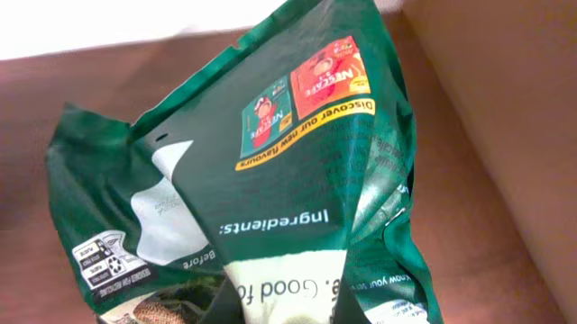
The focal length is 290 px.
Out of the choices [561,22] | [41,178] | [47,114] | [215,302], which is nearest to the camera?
[215,302]

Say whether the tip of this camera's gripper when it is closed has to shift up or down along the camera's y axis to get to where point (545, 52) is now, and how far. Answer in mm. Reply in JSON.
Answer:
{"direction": "up", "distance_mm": 151}

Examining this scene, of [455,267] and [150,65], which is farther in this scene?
[150,65]

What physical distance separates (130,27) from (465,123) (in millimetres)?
491

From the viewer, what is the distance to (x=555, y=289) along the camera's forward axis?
1.104 feet

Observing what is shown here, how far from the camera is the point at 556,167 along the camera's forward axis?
320 millimetres

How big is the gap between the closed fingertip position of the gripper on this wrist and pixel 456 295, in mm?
323

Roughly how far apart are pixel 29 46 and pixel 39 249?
0.893 feet

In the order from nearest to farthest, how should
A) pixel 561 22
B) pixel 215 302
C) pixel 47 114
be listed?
pixel 215 302, pixel 561 22, pixel 47 114

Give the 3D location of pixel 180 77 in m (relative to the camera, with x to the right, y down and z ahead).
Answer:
(-0.146, -0.116, 0.406)

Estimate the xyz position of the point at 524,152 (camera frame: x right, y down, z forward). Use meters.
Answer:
(0.289, -0.011, 0.351)

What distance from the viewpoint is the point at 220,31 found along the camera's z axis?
443 mm

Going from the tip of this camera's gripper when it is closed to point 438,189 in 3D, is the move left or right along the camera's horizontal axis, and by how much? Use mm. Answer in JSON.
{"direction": "right", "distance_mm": 197}

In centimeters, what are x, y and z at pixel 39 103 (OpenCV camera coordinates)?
(-31.9, -7.6, 37.5)

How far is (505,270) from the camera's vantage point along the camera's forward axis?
13.46 inches

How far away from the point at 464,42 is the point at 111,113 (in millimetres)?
487

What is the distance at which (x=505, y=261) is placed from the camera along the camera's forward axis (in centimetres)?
34.6

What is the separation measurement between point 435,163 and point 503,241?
12.2 centimetres

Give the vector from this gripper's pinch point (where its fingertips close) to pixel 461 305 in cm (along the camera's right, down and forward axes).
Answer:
(19.6, 12.6, 22.8)

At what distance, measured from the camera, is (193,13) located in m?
0.407

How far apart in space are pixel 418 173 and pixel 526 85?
0.154m

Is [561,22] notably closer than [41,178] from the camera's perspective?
Yes

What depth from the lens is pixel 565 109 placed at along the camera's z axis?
0.302 meters

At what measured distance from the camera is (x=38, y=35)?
0.377m

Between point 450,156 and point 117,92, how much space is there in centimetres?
45.7

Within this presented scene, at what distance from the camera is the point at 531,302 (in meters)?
0.330
